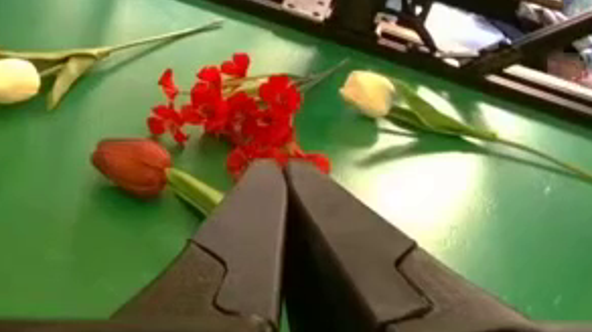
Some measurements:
**Question:** Determine the physical width of the red tulip seen at (132, 160). In m, please.
**Answer:** 0.032 m

**Question:** Please estimate the real-world length of the red tulip seen at (132, 160), taking its longest visible dimension. In m, please.
**Answer:** 0.045 m

**Question:** Give me the depth of the stem seen at (578, 171). In m, please.
**Answer:** 0.610 m

